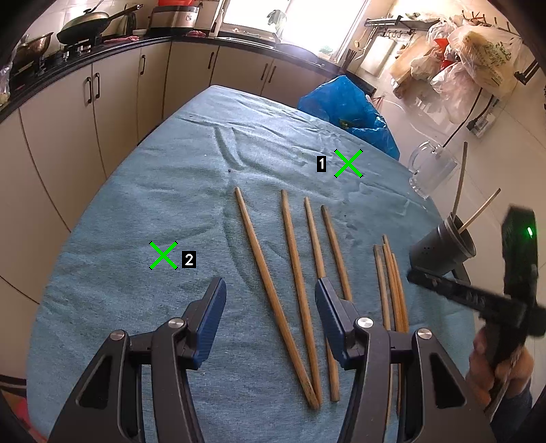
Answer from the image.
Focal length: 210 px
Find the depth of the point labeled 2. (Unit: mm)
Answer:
166mm
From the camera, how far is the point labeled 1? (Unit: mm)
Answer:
393mm
